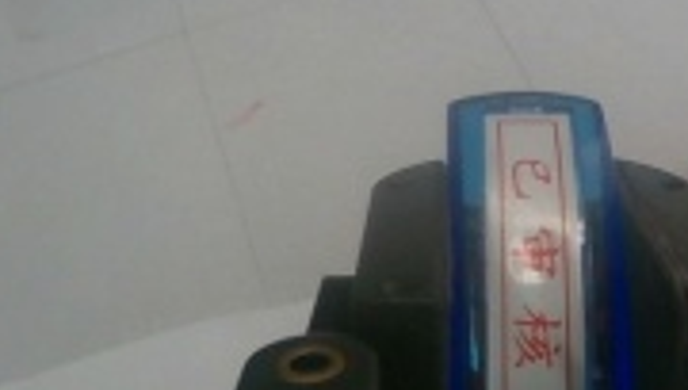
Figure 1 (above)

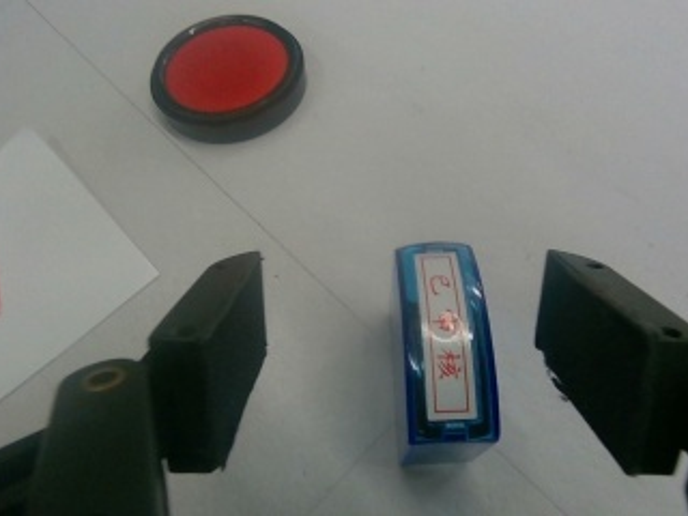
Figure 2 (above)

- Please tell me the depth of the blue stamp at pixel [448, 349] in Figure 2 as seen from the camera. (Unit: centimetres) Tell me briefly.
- 9.8 centimeters.
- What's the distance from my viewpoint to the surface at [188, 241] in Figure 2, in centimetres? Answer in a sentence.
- The depth is 18.4 centimeters.
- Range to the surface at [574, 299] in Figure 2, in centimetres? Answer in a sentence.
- The camera is 8.6 centimeters from the surface at [574, 299] in Figure 2.
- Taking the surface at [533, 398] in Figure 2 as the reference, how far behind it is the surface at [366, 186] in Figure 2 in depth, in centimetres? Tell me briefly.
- Just about 4.2 centimeters.
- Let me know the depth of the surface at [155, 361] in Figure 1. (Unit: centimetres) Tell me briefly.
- About 21.7 centimeters.
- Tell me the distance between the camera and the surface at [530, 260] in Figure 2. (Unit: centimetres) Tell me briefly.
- Looks like 16.8 centimeters.
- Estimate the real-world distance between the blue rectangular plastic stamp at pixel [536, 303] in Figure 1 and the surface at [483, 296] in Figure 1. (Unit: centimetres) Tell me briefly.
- Estimated: 0.6 centimeters.
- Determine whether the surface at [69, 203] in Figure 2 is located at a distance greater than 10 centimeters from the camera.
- Yes.
